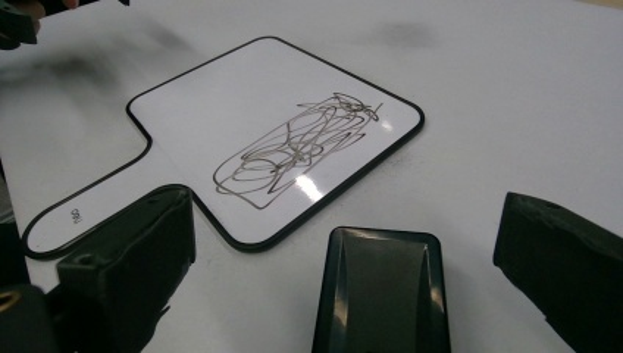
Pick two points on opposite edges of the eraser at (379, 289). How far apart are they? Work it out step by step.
Real span ≈ 4.8 cm
Edge pixels: (322, 289), (444, 289)
Span in the image = 444 - 322 = 122 px
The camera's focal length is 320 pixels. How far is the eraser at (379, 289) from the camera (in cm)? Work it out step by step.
Distance = focal length · real span / span in the image = 320 · 4.8 / 122 = 12.6 cm
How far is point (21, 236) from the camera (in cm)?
19.7
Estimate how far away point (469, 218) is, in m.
0.172
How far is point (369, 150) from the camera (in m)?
0.208
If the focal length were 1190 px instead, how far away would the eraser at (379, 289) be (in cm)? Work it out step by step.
Distance = focal length · real span / span in the image = 1190 · 4.8 / 122 = 46.8 cm
